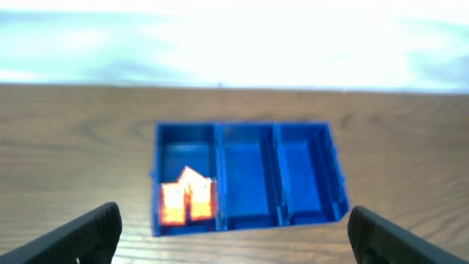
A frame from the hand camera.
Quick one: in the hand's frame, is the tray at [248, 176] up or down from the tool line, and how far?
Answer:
19.9 cm down.
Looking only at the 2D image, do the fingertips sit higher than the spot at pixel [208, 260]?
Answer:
Yes.
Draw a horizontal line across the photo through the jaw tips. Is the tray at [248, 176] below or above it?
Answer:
Above.
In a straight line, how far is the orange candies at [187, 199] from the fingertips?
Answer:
30.2 cm.
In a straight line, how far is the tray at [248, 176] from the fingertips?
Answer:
35.5 cm.
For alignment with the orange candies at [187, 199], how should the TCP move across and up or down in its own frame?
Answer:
8.1 cm left, then 19.3 cm down.
